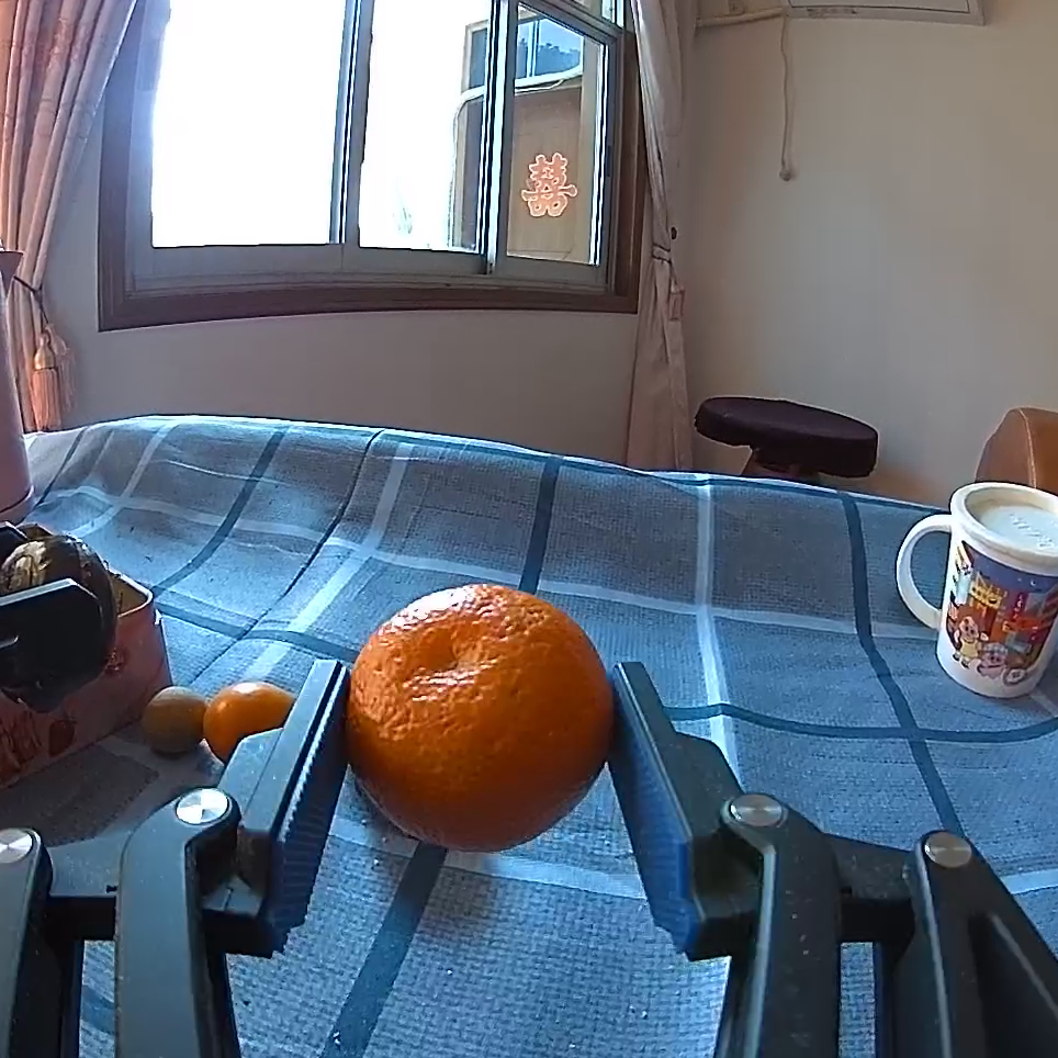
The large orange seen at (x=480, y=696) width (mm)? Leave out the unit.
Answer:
42
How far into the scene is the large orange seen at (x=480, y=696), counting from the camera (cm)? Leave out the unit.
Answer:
9.8
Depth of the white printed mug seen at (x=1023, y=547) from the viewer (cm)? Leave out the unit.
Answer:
25.1
